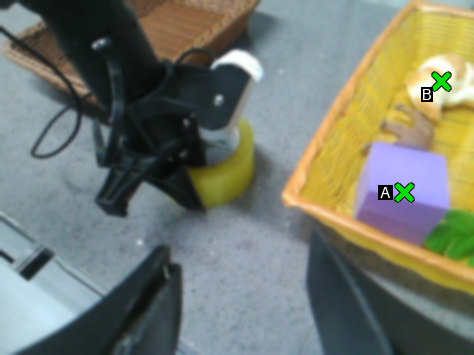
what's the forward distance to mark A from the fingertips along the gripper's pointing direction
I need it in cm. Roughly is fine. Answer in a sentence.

Looking down the gripper's axis, the fingertips are behind mark A by 17 cm.

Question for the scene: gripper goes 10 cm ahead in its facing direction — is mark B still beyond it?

yes

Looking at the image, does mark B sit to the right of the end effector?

yes

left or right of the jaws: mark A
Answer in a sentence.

To center on mark A, the arm must translate right.

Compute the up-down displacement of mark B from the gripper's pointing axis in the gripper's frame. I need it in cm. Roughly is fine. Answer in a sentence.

From the hand camera's perspective, mark B is offset from the gripper centerline by 2 cm up.

